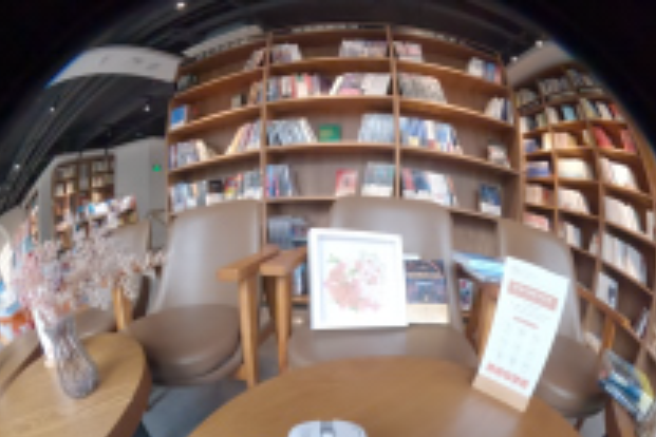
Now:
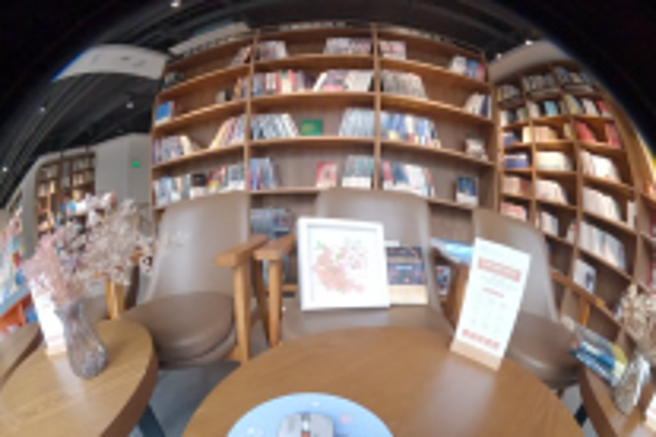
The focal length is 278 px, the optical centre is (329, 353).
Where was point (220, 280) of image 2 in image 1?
[230, 293]
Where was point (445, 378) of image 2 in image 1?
[464, 424]
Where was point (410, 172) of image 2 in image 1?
[432, 180]
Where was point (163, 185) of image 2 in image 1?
[179, 191]
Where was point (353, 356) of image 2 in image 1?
[359, 394]
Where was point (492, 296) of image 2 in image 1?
[524, 326]
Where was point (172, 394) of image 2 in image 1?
[180, 407]
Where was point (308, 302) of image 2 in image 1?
[319, 321]
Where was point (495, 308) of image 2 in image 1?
[526, 340]
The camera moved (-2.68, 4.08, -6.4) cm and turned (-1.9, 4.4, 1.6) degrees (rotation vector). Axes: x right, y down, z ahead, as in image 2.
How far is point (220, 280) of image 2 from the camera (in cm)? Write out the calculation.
Match in image 1: (230, 293)
Lens distortion: too large to triangulate
Depth by eye ≈ 102.1 cm
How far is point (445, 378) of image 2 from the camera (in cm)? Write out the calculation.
Match in image 1: (464, 424)
Lens distortion: too large to triangulate
Depth by eye ≈ 42.3 cm
